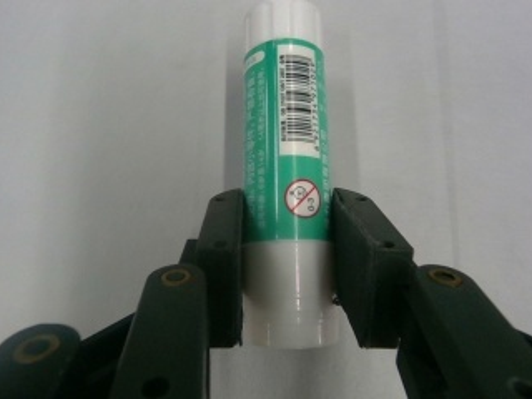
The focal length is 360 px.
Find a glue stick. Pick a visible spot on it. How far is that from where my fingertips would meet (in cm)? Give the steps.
Where the fingertips would meet: at (283, 220), depth: about 11.2 cm
Glue stick: at (288, 315), depth: about 8.2 cm
Ahead = object depth - fingertip depth = 8.2 - 11.2 = -3.0 cm
Right of the fingertips: about -0.1 cm
Down from the fingertips: about 2.0 cm
Distance = sqrt(ahead^2 + right^2 + down^2) = sqrt((-3.0)^2 + (-0.1)^2 + 2.0^2) = 3.6 cm
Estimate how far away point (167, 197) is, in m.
0.130
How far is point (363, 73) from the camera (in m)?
0.140
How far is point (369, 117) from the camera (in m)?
0.136
